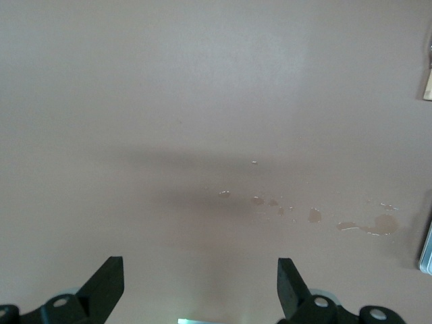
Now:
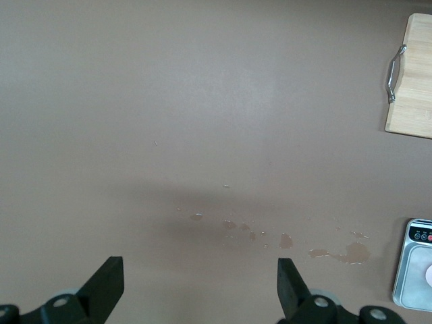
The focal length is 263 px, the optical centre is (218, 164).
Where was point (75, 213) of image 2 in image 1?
[101, 195]
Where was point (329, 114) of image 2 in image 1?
[363, 83]
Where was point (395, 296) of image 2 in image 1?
[422, 265]
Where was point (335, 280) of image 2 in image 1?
[362, 251]
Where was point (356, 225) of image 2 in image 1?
[386, 197]
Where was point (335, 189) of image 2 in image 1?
[366, 162]
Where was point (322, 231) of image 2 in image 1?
[351, 204]
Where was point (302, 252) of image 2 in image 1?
[330, 225]
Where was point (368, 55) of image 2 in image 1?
[412, 13]
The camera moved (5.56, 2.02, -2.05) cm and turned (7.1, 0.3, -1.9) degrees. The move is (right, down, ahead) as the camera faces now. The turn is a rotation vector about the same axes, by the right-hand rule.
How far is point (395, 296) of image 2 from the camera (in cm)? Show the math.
In image 1: (422, 265)
Lens distortion: small
Without the rotation = (422, 265) rotated by (-7.1, -0.3, 1.9) degrees = (428, 311)
Shift in x = 428 - 395 = 33 px
Pixels from centre = 428 - 218 = 210 px
Depth = (focal length × move right - pixels from centre × move ahead) / shift = (263 × 5.56 - 210 × (-2.05)) / 33 = (1462.28 - (-430.5)) / 33 = 1892.78 / 33 = 57.4 cm
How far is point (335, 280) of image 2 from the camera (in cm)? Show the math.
In image 1: (362, 251)
Lens distortion: small
Without the rotation = (362, 251) rotated by (-7.1, -0.3, 1.9) degrees = (364, 294)
Shift in x = 364 - 335 = 29 px
Pixels from centre = 364 - 218 = 146 px
Depth = (focal length × move right - pixels from centre × move ahead) / shift = (263 × 5.56 - 146 × (-2.05)) / 29 = (1462.28 - (-299.3)) / 29 = 1761.58 / 29 = 60.7 cm
